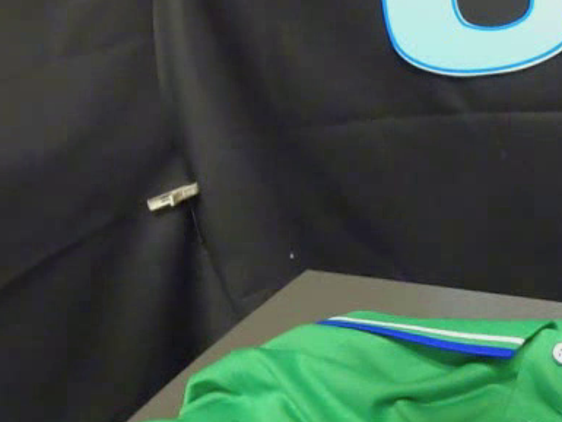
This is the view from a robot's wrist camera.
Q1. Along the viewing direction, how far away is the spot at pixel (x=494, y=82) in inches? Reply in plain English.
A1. The spot at pixel (x=494, y=82) lies at roughly 23.4 inches from the camera.

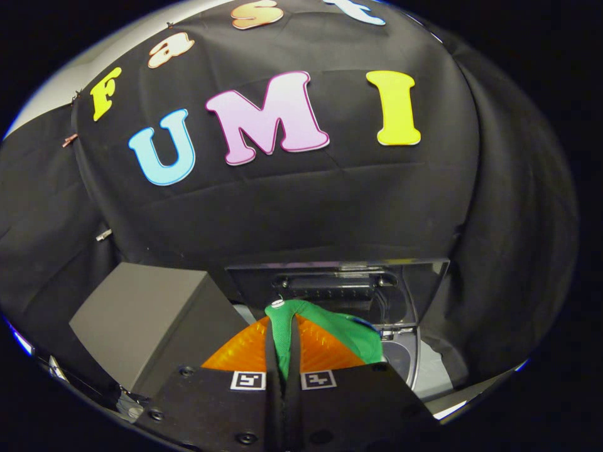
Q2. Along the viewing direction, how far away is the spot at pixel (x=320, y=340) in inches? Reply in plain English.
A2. The spot at pixel (x=320, y=340) lies at roughly 3.8 inches from the camera.

